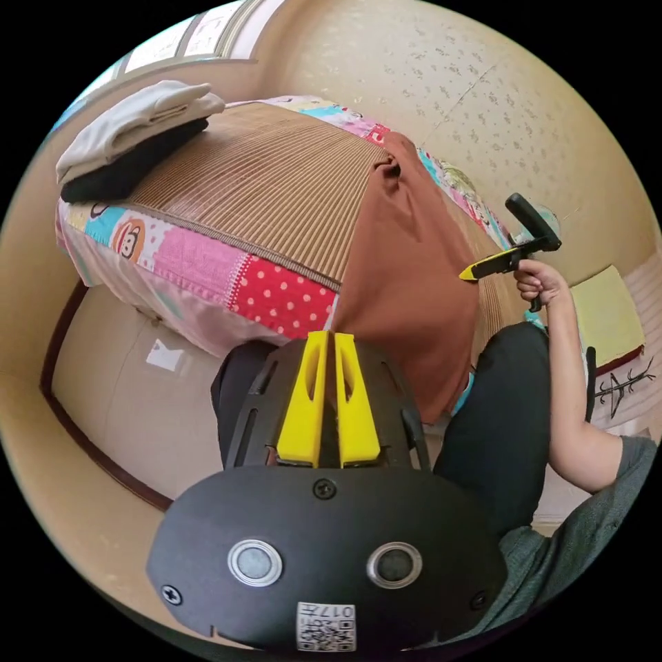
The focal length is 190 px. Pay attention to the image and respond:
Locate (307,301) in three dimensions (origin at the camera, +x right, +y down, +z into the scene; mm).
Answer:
(-30, -41, 220)

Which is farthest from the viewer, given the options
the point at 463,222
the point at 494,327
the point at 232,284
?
the point at 463,222

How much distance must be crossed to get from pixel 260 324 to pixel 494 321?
55.9 centimetres

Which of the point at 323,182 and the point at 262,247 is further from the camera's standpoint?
the point at 323,182

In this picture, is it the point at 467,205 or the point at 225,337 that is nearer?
the point at 225,337

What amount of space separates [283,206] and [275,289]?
145mm

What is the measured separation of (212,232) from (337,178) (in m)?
0.299

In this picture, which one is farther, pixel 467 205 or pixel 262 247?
pixel 467 205

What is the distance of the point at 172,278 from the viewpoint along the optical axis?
18.4 cm

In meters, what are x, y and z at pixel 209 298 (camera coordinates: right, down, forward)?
(-0.147, -0.047, 0.201)

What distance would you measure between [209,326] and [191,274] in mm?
89

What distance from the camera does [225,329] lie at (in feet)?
0.827

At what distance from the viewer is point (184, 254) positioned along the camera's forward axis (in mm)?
181

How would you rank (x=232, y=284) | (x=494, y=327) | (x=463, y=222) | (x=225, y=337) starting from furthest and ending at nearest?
1. (x=463, y=222)
2. (x=494, y=327)
3. (x=225, y=337)
4. (x=232, y=284)

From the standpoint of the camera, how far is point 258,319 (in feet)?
0.710

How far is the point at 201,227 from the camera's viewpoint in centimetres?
18.6

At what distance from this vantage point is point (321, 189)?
29.6 cm

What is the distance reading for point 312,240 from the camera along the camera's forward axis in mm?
239

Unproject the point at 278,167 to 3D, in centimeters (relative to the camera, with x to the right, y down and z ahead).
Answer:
(-10.7, -33.2, 28.1)

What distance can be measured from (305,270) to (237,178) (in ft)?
0.739

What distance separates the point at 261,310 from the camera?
0.698 feet

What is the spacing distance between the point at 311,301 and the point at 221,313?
115 millimetres

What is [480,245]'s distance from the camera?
0.566m
